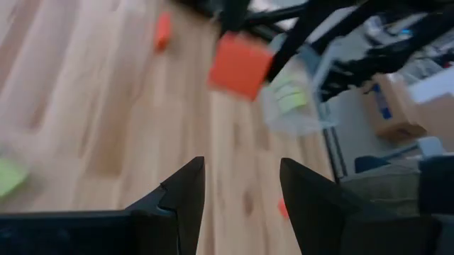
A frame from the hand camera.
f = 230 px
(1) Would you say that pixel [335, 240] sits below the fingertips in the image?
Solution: yes
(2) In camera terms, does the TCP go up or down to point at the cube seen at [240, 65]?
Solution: up
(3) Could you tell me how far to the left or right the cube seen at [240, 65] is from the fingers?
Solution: 0.4 cm to the left
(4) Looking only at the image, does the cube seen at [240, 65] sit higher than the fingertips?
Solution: yes
